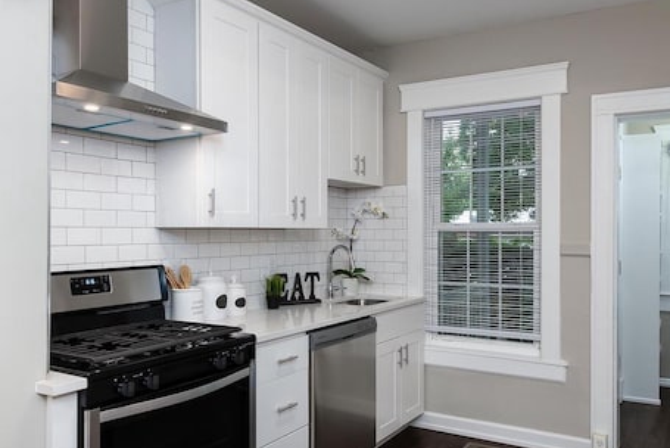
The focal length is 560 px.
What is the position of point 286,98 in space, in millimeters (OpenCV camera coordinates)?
(-263, -698, 3176)

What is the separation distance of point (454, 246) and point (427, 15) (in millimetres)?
1553

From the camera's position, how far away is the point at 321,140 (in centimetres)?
348

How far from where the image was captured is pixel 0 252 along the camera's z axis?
172 centimetres

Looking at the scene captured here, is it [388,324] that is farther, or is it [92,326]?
[388,324]

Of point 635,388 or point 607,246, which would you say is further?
point 635,388

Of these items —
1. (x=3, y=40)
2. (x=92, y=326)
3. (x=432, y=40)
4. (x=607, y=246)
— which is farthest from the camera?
(x=432, y=40)

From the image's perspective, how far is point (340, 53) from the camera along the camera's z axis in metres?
3.61

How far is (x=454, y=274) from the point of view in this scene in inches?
155

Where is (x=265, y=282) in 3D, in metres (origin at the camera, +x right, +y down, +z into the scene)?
(-0.41, 0.36, 3.49)

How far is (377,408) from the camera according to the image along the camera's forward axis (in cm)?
336

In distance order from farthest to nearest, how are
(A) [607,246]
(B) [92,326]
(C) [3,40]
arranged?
(A) [607,246], (B) [92,326], (C) [3,40]

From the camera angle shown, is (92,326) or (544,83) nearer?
(92,326)

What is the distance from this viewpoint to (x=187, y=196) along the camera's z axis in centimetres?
274

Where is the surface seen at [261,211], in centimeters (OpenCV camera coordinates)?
(-38, -7, 300)

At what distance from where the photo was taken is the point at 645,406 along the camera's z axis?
13.9 ft

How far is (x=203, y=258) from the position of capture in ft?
10.2

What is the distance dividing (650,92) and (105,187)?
2984 millimetres

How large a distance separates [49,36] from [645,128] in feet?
15.4

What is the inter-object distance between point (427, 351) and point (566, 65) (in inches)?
82.9

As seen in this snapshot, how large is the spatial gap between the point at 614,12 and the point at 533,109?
0.73 metres

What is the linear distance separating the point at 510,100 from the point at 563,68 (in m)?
0.38

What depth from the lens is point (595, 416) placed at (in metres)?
3.29
